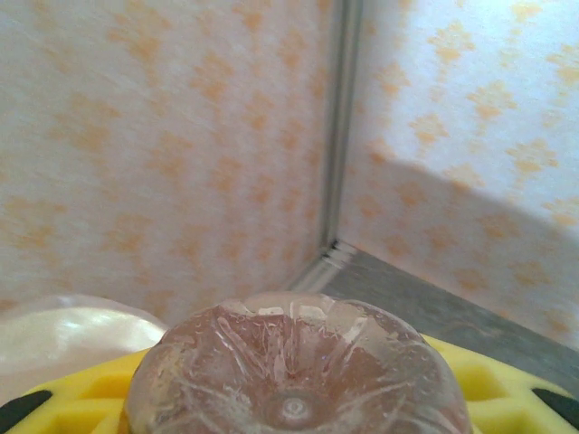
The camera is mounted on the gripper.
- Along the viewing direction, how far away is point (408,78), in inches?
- About 20.7 inches.
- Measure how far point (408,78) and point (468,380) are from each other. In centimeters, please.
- About 53.6 centimeters.
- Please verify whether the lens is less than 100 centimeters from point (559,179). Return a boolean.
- True
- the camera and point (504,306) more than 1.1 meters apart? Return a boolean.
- False
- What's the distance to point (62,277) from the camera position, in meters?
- 0.332 meters.
